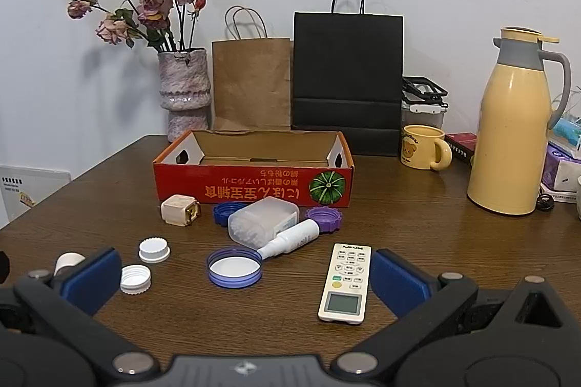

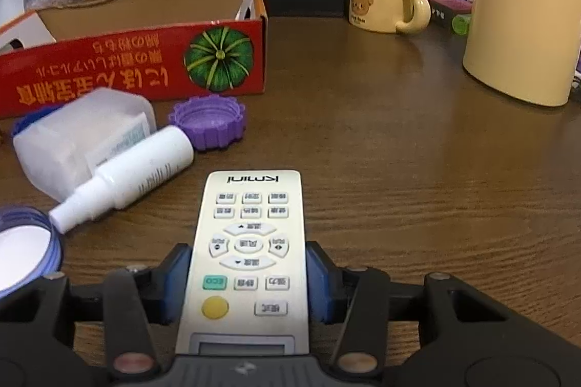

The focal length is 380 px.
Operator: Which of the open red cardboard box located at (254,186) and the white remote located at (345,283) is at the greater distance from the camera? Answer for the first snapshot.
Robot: open red cardboard box
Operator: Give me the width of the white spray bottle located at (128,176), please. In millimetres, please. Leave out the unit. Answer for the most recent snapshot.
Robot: 29
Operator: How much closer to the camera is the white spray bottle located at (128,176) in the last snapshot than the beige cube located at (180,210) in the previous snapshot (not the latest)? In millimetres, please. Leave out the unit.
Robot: 346
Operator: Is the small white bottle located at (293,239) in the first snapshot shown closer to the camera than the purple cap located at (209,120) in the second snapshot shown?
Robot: No
